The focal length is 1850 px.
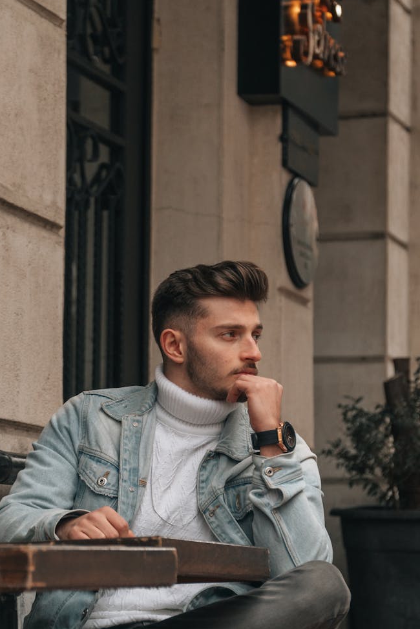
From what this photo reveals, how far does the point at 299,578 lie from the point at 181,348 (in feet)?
2.93

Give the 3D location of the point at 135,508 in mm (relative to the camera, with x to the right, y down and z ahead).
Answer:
(-179, 465, 4437)

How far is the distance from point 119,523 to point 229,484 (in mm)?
683

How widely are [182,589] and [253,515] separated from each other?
247 mm

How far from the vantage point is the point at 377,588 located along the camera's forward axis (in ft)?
30.5

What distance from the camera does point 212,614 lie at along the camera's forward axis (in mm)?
3963

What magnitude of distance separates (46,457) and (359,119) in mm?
7214

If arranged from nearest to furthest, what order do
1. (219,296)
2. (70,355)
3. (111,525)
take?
(111,525)
(219,296)
(70,355)

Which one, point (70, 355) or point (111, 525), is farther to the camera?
point (70, 355)

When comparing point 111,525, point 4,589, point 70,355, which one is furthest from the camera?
point 70,355

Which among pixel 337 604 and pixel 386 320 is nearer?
pixel 337 604

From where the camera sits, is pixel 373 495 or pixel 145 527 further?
pixel 373 495

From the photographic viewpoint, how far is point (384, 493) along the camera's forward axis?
32.2 ft

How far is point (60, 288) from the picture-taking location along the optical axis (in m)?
6.15

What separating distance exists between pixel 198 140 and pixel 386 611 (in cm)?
257

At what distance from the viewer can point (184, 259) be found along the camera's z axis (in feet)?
27.9

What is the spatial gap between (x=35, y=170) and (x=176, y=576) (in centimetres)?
291

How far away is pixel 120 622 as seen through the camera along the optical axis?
4256 millimetres

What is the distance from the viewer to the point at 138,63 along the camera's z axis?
8.49 m

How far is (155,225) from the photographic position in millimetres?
8555

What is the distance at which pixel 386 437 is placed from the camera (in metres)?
9.80

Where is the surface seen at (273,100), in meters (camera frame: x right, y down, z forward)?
(0.31, -1.04, 9.00)

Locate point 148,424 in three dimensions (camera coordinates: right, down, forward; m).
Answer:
(-0.15, 0.27, 4.62)
